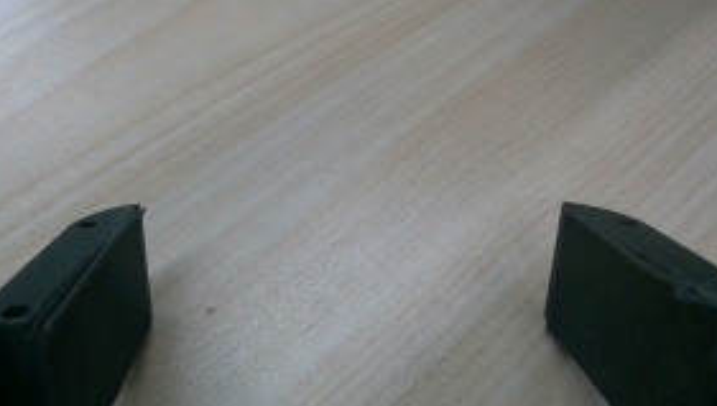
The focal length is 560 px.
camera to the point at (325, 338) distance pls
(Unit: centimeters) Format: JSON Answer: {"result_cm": 10.3}
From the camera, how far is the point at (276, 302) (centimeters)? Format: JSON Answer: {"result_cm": 10.5}
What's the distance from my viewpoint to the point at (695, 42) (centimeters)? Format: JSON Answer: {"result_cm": 15.1}
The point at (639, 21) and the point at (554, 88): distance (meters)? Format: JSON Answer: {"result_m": 0.036}
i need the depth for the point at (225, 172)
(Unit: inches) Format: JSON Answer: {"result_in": 4.7}
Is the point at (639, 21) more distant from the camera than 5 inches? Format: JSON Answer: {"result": true}
